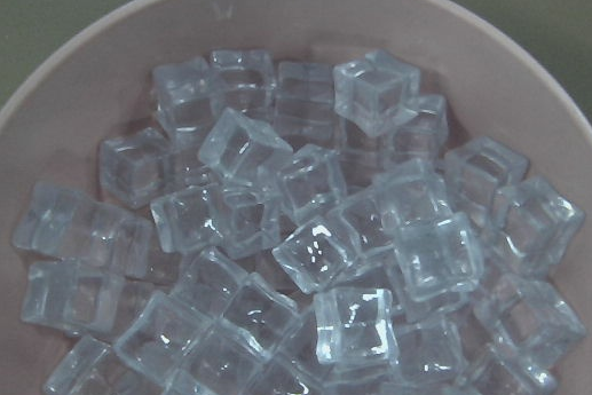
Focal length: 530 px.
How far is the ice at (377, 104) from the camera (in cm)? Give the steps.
True size ≈ 3.1 cm
Edges: (377, 50), (377, 135)
Apparent size = 135 - 50 = 85 px
Distance = focal length × true size / apparent size = 530 × 3.1 / 85 = 19.3 cm
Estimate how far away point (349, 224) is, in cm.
19.4
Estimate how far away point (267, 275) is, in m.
0.202
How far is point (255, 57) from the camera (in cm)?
19.4
